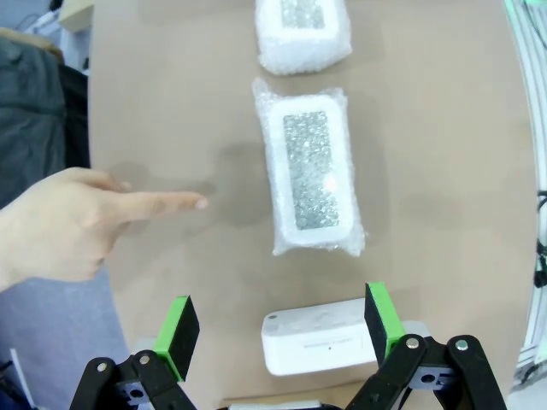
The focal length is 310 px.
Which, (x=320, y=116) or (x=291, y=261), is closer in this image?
(x=320, y=116)

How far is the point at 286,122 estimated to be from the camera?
0.916 ft

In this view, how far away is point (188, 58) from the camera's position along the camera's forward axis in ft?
1.081

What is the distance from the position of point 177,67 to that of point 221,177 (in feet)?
0.475

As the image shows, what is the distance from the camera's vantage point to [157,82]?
1.096 feet

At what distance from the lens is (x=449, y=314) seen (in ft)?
1.147

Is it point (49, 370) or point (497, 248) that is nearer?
point (497, 248)

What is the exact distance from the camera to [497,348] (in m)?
0.353

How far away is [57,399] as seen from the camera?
1534 mm

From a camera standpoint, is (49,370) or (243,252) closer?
(243,252)

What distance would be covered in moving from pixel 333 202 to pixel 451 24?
0.963ft

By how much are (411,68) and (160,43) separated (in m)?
0.307

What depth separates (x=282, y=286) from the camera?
354 mm

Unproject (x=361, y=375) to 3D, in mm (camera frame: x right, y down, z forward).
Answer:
(115, 221, 364)

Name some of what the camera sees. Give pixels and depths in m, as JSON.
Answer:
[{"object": "white clock", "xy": [320, 348], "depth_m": 0.284}]

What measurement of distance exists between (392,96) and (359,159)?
86 mm

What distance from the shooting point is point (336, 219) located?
0.947 feet

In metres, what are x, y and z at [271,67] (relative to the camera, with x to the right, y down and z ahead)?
(-0.005, -0.146, 0.295)
